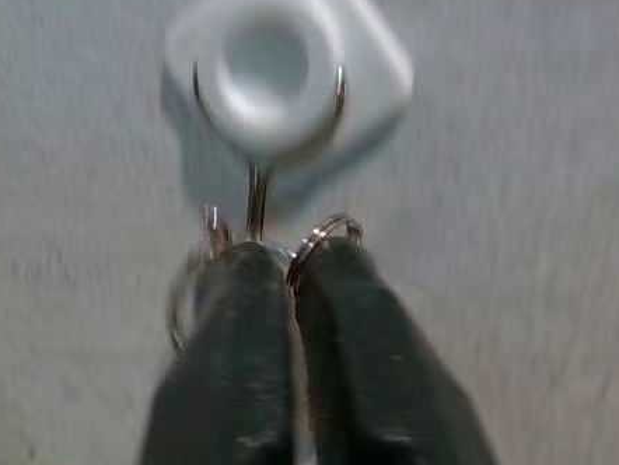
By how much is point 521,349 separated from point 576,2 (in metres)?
0.059

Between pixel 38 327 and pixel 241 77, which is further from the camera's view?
pixel 38 327

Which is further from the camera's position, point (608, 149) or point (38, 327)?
point (38, 327)

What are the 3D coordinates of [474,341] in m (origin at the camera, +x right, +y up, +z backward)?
(0.031, -0.020, -0.109)

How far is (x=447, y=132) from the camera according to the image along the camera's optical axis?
102mm

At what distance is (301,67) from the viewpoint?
0.325ft

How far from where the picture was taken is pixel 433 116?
10.2 cm

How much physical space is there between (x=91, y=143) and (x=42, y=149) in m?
0.016

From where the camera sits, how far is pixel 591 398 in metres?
0.106

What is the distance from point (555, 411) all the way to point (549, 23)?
0.068 m

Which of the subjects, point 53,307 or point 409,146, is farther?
point 53,307

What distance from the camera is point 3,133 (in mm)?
140

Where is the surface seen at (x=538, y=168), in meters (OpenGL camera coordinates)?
(0.038, 0.011, -0.098)

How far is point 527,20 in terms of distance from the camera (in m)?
0.094

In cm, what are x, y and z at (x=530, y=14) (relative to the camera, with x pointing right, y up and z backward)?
(3.4, 3.4, -9.3)

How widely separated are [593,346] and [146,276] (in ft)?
0.310

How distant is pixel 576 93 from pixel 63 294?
0.414 feet

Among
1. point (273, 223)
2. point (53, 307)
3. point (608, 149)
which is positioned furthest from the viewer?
point (53, 307)

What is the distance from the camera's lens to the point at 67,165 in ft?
0.441

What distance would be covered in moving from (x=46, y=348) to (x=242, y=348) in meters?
0.112

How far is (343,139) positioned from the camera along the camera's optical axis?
0.105 m

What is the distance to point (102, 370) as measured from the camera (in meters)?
0.149

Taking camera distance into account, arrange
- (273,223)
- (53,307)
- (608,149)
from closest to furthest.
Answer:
(608,149), (273,223), (53,307)
